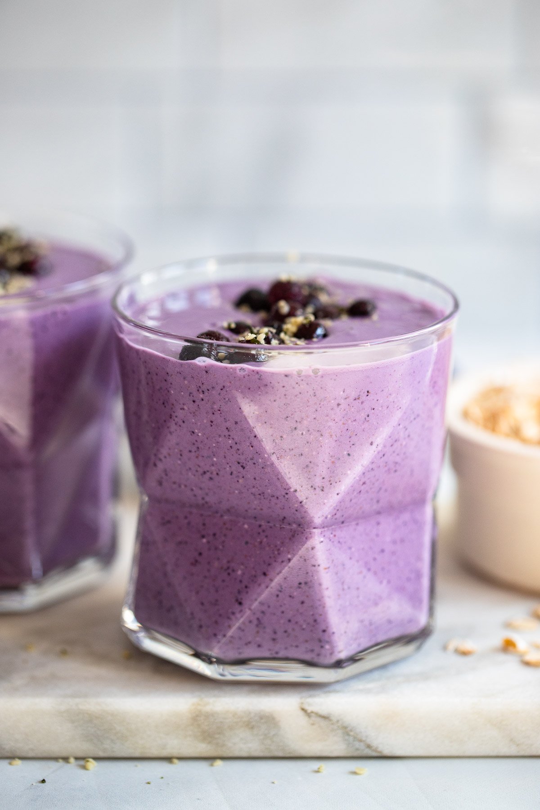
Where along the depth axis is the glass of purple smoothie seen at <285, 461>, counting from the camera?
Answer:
0.354 m
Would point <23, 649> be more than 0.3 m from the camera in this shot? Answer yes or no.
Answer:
Yes
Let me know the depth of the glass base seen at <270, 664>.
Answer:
0.377 m
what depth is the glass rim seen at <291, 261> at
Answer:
0.431 m
